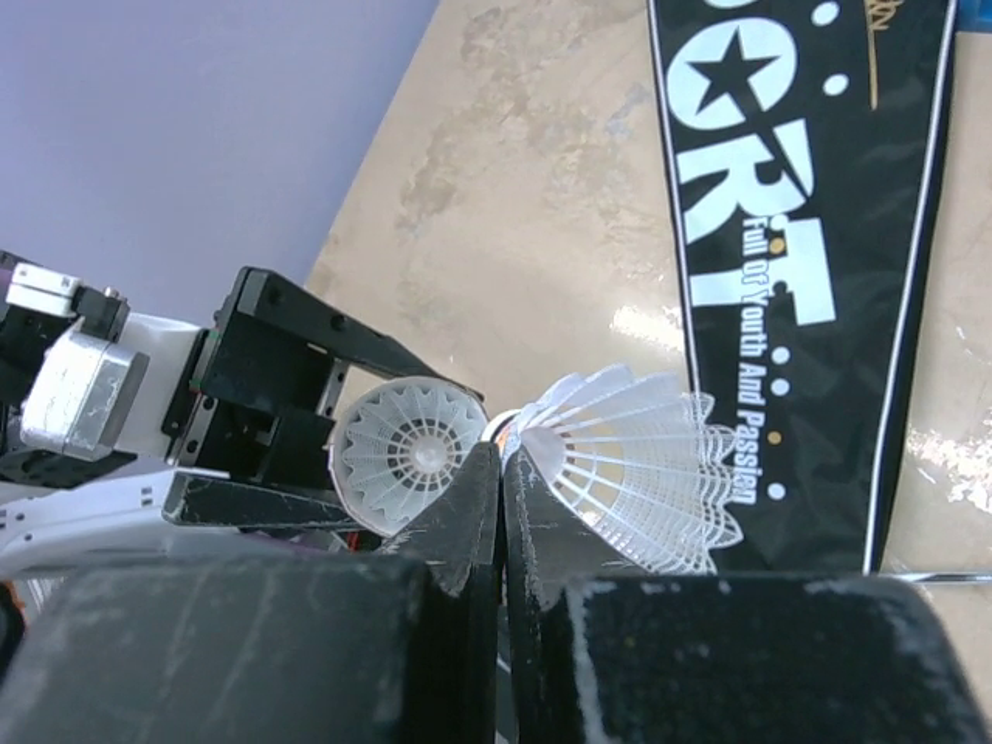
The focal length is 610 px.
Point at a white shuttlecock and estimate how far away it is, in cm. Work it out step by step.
Position in the image: (400, 442)
Edges: (343, 503), (458, 388)
Size in the image = √((458 − 343)² + (503 − 388)²) = 163 px
Actual size ≈ 6.7 cm
Depth = focal length × actual size ÷ size in the image = 610 × 6.7 ÷ 163 = 25.1 cm
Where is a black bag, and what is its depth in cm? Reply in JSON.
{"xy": [803, 107], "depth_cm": 47.9}
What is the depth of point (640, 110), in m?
0.581
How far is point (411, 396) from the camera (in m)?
0.257
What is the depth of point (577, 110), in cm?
62.2
